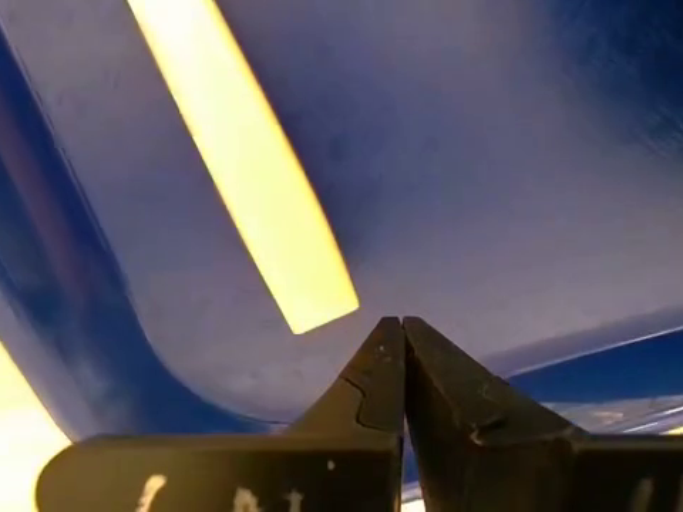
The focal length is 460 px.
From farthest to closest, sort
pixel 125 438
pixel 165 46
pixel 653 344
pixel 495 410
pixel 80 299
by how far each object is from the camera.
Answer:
pixel 653 344 → pixel 80 299 → pixel 165 46 → pixel 495 410 → pixel 125 438

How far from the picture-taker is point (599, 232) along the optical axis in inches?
5.26

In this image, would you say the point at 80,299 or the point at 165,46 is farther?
the point at 80,299

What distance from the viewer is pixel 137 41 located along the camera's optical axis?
10.7 cm

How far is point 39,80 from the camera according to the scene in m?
0.110

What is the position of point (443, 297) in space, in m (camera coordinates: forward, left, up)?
(0.137, -0.031, -0.013)

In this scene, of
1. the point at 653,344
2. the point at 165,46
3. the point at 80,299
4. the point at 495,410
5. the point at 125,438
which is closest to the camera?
the point at 125,438

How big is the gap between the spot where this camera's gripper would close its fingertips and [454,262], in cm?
3.5

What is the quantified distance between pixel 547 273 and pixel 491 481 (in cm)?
10.1

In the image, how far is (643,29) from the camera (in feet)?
0.370

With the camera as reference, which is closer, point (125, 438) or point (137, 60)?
point (125, 438)

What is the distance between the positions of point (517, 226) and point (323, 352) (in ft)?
0.223

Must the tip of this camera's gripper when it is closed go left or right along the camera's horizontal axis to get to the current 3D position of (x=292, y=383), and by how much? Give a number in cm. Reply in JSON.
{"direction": "left", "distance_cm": 2.8}

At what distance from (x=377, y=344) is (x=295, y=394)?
0.070 metres

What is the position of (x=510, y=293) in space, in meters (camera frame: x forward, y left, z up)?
(0.139, -0.051, -0.012)

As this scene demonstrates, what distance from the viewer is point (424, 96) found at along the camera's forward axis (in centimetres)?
11.2

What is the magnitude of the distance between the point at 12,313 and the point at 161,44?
81 millimetres

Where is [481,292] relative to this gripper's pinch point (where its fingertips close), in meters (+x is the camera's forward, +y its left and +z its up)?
(0.029, -0.029, 0.009)

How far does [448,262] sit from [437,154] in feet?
0.105

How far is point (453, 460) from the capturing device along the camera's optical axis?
6.2 centimetres

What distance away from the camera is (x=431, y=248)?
0.130 meters

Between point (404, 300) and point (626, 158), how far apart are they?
0.073 metres

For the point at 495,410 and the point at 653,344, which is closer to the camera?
the point at 495,410

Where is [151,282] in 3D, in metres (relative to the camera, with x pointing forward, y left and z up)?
(0.131, 0.053, -0.007)

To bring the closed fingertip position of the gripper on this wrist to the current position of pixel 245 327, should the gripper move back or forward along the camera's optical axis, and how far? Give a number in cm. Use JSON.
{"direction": "forward", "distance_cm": 2.9}

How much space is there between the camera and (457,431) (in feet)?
0.197

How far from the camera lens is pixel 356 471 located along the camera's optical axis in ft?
0.116
